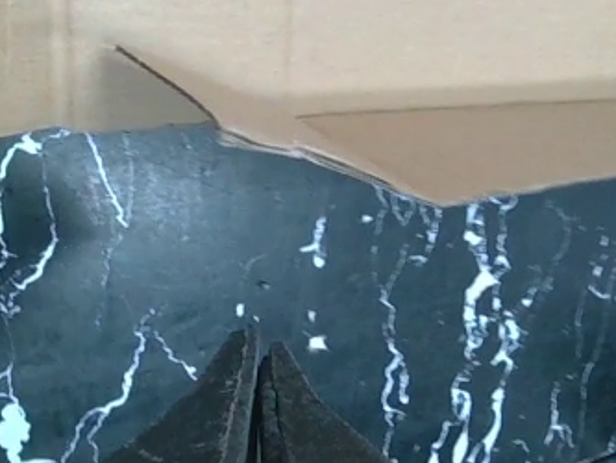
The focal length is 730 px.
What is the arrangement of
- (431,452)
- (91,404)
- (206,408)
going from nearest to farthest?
1. (206,408)
2. (91,404)
3. (431,452)

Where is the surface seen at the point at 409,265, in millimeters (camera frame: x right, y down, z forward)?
(34, 12, 249)

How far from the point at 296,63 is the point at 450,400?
0.497 feet

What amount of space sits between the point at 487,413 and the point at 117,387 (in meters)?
0.17

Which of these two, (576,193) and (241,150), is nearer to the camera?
(241,150)

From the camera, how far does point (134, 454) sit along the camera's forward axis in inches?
3.29

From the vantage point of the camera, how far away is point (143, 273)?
0.19 m

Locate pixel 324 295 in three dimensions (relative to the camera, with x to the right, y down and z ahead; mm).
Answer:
(5, 20, 231)

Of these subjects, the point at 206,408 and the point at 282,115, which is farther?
the point at 282,115

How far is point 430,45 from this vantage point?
8.89 inches

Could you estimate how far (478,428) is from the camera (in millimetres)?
301

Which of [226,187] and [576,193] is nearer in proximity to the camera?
[226,187]

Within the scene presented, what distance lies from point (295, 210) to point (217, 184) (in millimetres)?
28

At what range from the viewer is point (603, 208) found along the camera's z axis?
0.31 meters

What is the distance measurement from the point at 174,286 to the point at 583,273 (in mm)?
189

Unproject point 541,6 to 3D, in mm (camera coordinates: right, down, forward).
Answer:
(77, -75, 248)

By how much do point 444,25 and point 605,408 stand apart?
0.22 metres

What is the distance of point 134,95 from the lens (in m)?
0.18

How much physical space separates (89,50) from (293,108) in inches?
2.34

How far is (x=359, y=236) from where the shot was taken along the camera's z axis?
23.2cm

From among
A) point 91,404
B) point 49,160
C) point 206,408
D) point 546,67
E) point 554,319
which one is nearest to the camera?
point 206,408

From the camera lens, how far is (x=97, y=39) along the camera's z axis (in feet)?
0.55

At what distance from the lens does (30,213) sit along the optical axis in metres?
0.17
